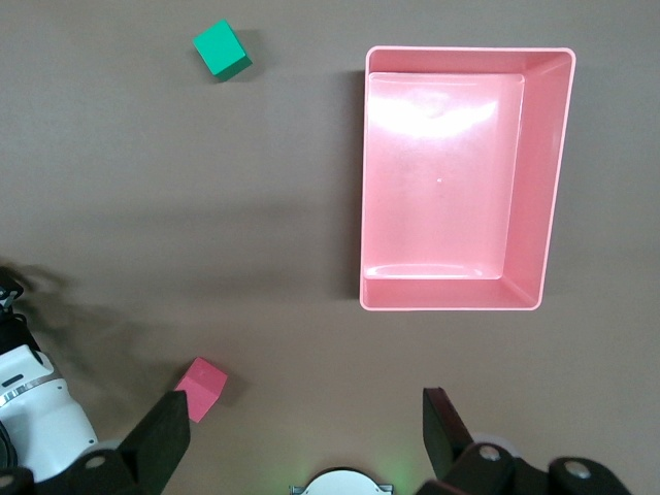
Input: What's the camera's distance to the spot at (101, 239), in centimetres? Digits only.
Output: 60
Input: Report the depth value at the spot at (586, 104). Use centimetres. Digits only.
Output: 56
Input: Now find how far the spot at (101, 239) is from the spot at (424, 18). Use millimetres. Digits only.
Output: 563
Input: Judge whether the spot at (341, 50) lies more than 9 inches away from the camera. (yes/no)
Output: Yes
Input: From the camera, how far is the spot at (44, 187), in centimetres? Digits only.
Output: 58
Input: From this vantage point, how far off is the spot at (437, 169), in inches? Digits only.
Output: 23
